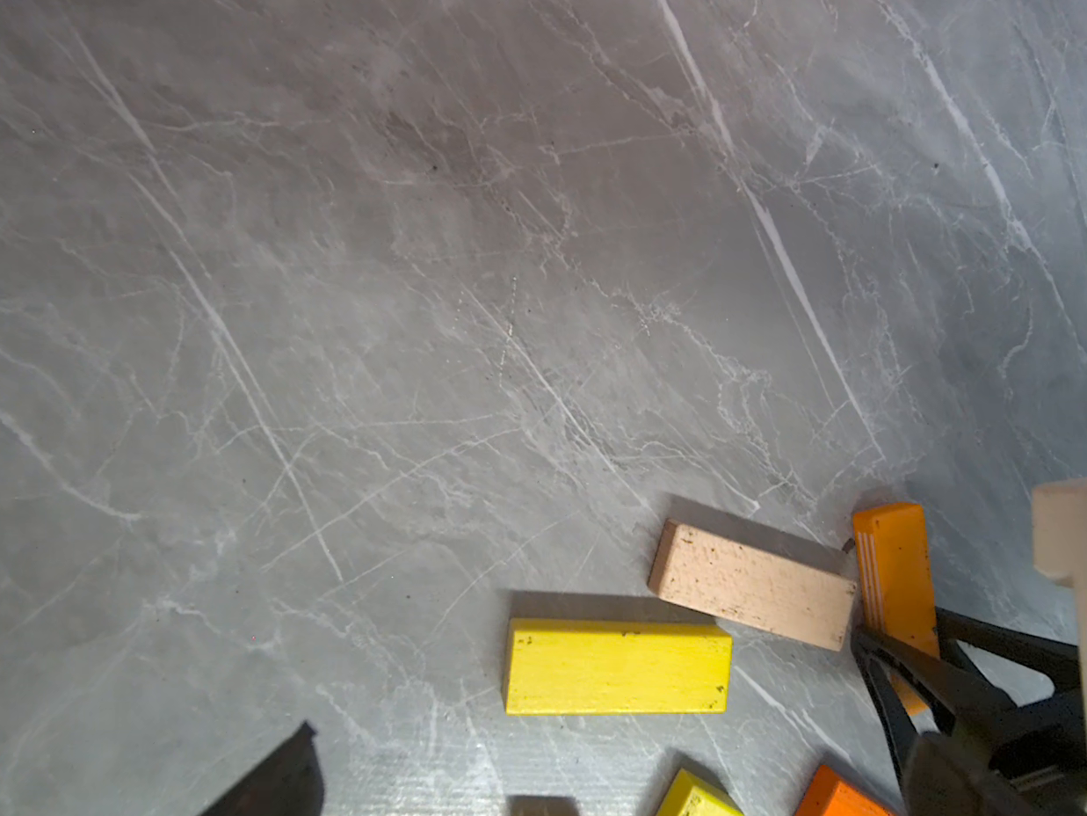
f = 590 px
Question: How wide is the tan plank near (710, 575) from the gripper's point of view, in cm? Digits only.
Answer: 2.9

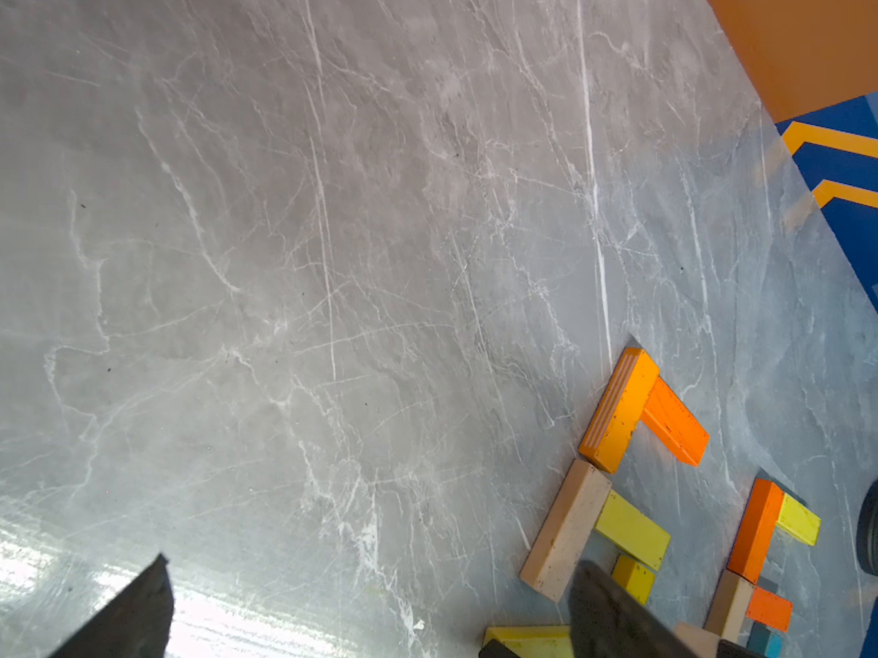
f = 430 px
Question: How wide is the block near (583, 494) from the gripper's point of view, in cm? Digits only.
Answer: 3.3

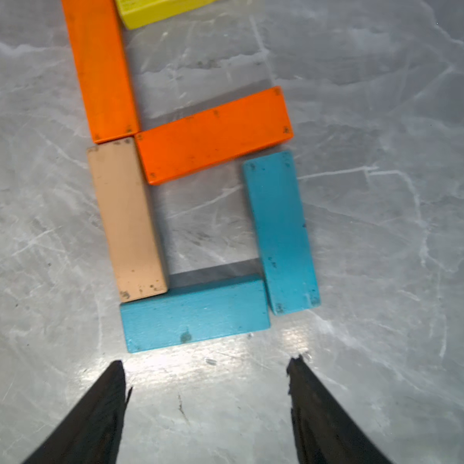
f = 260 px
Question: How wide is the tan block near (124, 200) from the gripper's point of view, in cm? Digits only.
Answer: 3.1

